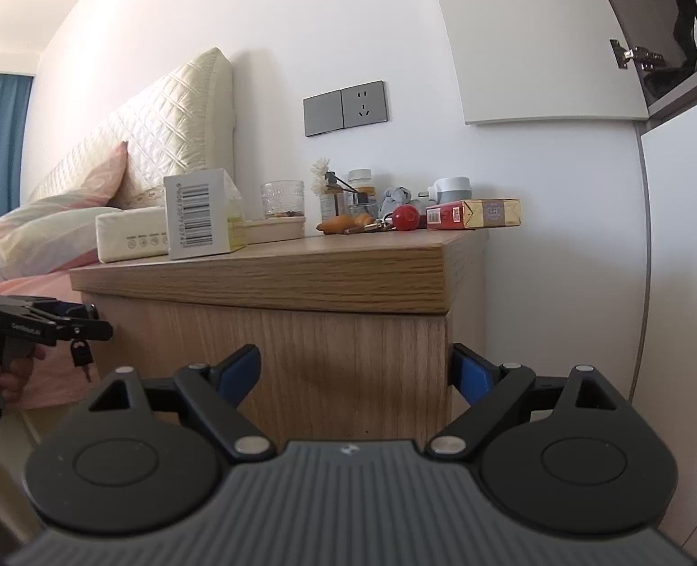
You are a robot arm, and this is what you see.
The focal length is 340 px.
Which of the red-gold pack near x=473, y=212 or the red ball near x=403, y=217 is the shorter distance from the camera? The red-gold pack
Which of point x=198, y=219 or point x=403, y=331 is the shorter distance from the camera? Point x=403, y=331
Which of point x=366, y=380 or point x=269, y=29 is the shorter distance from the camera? Point x=366, y=380
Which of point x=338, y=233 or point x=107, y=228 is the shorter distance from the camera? Point x=107, y=228
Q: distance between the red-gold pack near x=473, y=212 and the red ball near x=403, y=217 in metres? Approx. 0.127 metres
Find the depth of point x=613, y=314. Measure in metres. Approx. 0.448 metres
